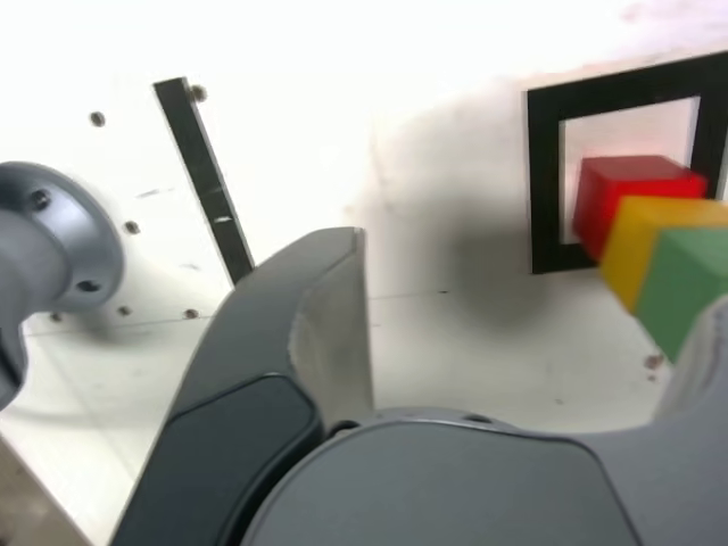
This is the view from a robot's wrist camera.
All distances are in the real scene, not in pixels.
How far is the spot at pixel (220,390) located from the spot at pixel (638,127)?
24 cm
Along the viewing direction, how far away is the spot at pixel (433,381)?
32 cm
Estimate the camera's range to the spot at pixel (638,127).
22 cm
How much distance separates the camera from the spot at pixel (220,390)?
7 cm
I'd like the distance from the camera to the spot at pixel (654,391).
30 cm
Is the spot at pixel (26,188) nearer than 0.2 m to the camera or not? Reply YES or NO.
NO
